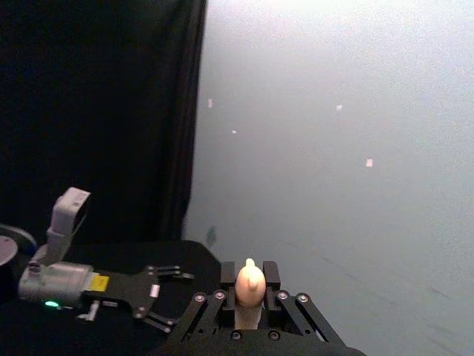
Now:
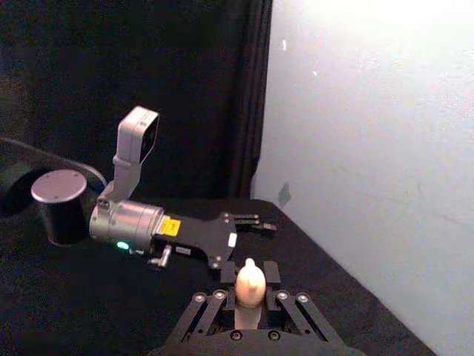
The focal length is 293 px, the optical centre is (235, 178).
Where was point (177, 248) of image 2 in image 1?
[104, 302]
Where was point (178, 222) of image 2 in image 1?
[107, 277]
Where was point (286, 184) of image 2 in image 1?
[213, 226]
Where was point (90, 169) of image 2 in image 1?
[21, 232]
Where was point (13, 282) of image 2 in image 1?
out of view
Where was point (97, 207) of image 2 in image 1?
[28, 270]
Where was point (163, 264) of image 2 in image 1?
[91, 318]
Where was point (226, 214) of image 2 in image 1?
[150, 267]
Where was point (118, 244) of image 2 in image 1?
[47, 303]
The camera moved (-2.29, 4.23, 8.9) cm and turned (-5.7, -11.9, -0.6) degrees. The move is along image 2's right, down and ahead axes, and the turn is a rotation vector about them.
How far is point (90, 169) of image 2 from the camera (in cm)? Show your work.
In image 1: (21, 232)
Lens distortion: small
Without the rotation = (21, 232) rotated by (5.7, 11.9, 0.6) degrees = (105, 196)
Shift in y = 196 − 169 = 27 px
Pixels from centre = 196 − 178 = 18 px
Depth = (focal length × move down − pixels from centre × move ahead) / shift = (293 × 4.23 − 18 × 8.9) / 27 = (1239.39 − 160.2) / 27 = 1079.19 / 27 = 40.0 cm
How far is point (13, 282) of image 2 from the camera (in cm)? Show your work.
In image 1: out of view, so can't triangulate
Depth ≈ 43.2 cm
